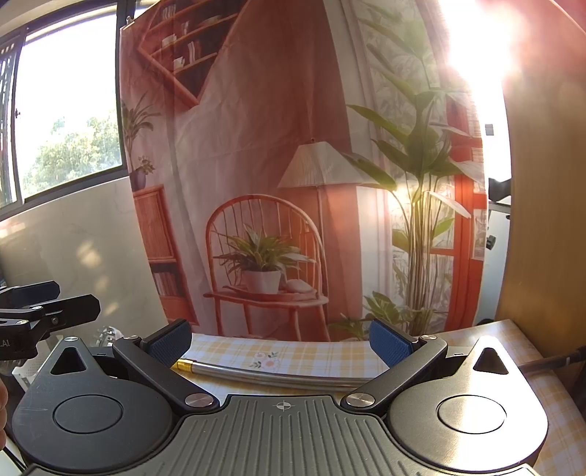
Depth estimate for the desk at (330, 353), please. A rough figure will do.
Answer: 57 cm
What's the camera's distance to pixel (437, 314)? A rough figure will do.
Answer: 74 cm
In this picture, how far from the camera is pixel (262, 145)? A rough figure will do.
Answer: 76 cm
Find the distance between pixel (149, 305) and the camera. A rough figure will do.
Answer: 135 cm
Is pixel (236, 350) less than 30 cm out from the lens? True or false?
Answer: false
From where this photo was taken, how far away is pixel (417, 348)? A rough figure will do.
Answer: 9 cm
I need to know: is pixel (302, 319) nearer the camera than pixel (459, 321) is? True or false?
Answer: false
